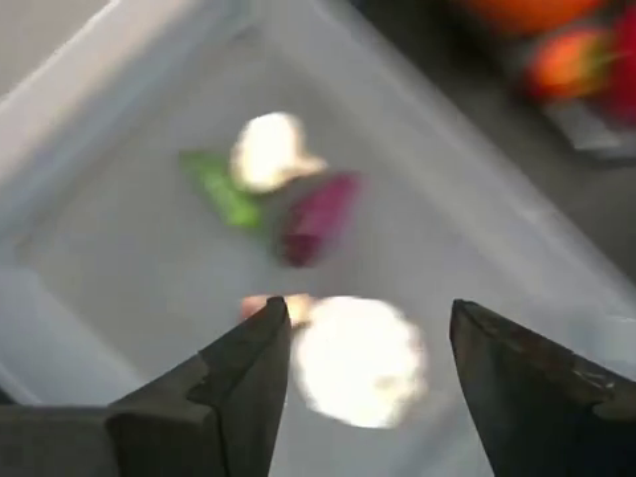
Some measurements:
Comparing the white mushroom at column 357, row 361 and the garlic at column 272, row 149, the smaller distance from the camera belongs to the white mushroom.
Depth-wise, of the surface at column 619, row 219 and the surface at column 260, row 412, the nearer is the surface at column 260, row 412.
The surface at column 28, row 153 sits 0.19 m from the camera.
